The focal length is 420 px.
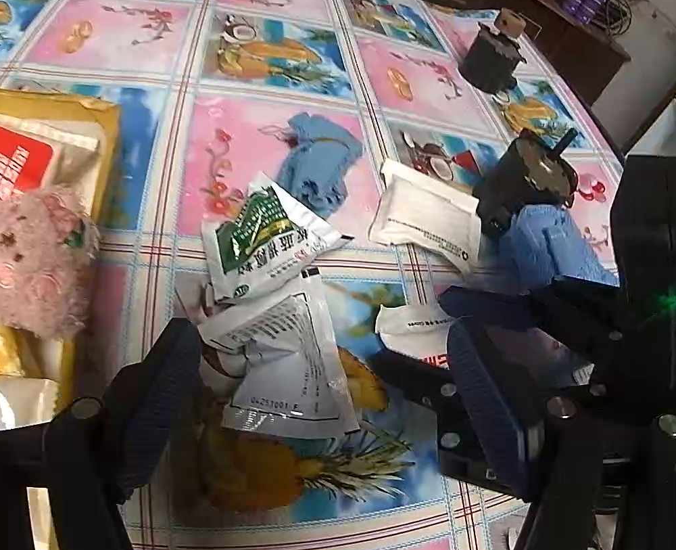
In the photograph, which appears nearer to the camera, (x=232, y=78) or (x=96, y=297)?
(x=96, y=297)

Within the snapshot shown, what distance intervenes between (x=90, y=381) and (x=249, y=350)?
75mm

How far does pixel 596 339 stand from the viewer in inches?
6.48

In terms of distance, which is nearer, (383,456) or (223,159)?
(383,456)

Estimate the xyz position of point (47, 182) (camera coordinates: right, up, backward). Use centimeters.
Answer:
(-13.4, 3.8, -15.6)

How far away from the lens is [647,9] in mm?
1077

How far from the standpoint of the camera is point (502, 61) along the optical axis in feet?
1.26

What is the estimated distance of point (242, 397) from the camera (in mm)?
166

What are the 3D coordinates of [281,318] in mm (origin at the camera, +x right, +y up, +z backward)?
(-27, -21, -198)

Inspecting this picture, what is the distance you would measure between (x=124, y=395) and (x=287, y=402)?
0.323 feet

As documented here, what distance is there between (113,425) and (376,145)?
27.0 centimetres

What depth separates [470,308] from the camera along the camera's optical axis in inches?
8.74

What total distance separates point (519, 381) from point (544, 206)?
19.7 cm

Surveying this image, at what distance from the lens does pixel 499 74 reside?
0.40 meters

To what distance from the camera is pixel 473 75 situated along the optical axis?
411mm

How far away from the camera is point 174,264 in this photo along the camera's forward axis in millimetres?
202

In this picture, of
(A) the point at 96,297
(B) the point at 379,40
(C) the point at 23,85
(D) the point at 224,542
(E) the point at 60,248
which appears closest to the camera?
(E) the point at 60,248

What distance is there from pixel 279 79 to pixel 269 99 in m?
0.03

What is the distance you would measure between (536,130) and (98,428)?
47.8 cm

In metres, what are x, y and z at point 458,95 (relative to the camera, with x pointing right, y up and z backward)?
(0.128, 0.184, -0.394)

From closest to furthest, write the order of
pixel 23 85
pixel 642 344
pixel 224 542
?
pixel 642 344 < pixel 224 542 < pixel 23 85

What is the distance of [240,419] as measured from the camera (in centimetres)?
16.3

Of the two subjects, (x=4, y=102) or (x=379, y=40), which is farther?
(x=379, y=40)
